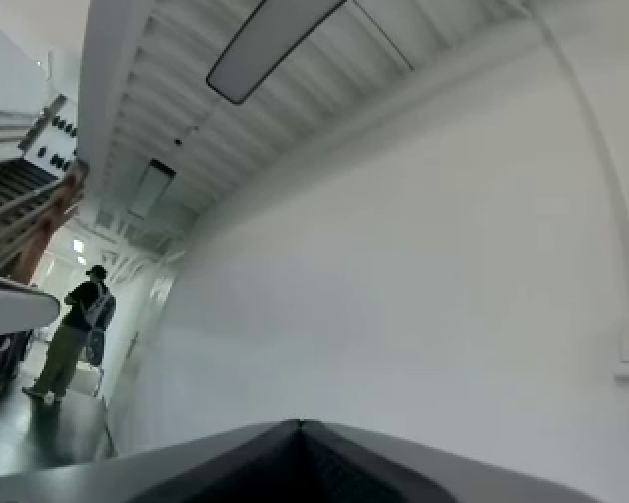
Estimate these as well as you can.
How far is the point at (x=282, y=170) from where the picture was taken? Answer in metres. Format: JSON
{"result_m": 1.96}

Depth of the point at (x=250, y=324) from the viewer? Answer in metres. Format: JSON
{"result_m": 1.32}

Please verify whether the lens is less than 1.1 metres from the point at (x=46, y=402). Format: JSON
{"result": false}

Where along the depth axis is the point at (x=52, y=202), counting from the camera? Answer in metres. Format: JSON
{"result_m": 2.12}

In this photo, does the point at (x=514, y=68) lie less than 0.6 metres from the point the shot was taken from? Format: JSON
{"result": false}

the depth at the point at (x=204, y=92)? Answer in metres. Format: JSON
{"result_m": 1.75}

